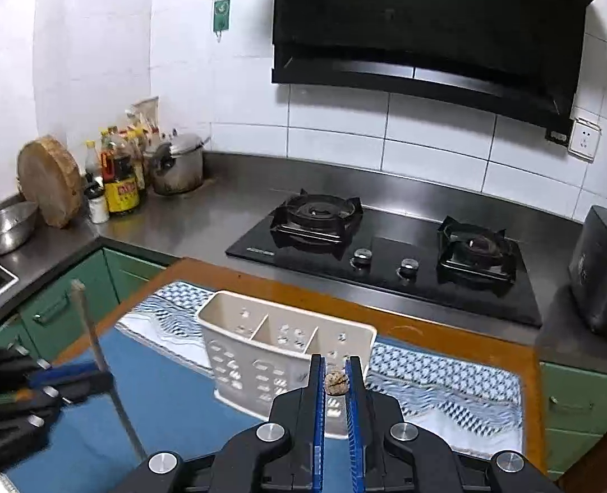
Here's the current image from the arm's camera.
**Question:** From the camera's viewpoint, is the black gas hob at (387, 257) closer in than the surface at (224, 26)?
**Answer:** Yes.

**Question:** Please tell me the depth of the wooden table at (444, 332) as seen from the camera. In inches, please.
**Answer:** Roughly 22.2in from the viewpoint.

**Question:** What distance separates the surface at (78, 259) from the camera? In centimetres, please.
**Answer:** About 85.5cm.

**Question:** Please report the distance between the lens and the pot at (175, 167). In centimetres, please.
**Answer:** That's 111.0cm.

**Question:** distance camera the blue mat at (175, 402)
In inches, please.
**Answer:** I'd say 16.4in.

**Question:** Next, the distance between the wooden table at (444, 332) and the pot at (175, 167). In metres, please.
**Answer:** About 0.978m.

